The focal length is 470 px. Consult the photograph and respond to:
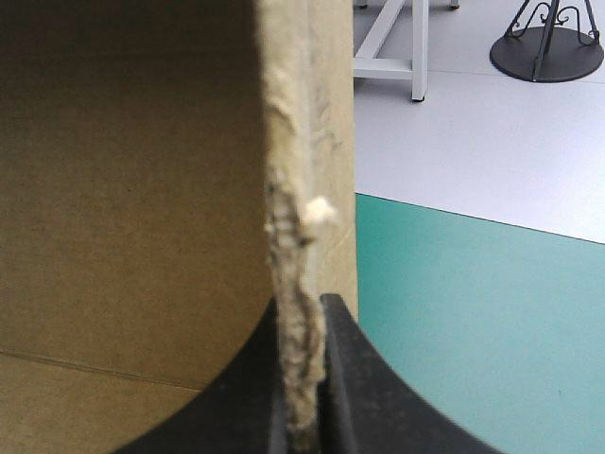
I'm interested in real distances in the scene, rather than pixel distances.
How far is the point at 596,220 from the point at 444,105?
33.01 inches

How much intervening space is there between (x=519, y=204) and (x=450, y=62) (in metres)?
1.021

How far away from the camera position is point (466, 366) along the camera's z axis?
52.2 centimetres

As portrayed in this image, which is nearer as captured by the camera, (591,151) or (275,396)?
(275,396)

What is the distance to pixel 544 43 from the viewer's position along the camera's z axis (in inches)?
94.46

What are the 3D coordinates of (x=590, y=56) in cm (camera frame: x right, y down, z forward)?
(141.8, -73.1, 231.4)

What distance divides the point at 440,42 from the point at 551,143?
3.221ft

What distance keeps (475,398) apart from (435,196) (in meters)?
1.389

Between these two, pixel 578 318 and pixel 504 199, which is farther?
pixel 504 199

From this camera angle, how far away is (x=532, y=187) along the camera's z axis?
178.2cm

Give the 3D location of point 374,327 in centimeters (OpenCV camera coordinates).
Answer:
(8.9, 14.9, 56.7)

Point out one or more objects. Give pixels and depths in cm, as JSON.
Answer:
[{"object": "pale floor", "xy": [492, 152], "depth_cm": 193.6}]

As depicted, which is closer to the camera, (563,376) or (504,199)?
(563,376)

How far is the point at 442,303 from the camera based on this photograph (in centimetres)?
57.7

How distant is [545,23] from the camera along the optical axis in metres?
2.476

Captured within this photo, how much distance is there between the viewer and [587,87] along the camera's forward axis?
2144 mm

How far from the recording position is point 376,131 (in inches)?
84.10

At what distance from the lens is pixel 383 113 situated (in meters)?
2.222
